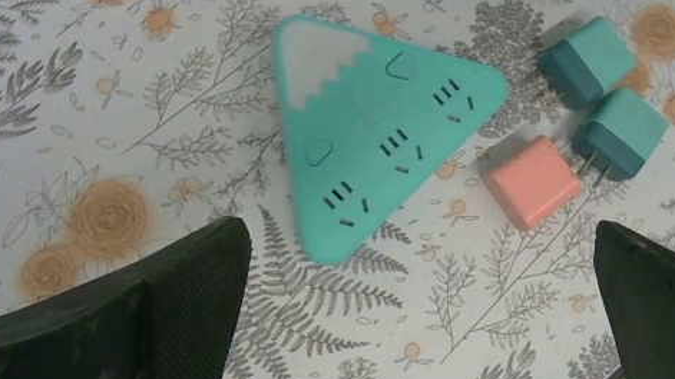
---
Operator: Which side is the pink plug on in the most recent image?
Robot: right
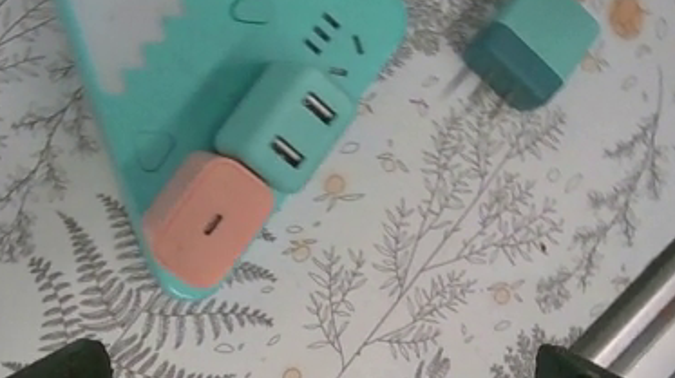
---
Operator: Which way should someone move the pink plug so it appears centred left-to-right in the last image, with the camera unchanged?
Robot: right
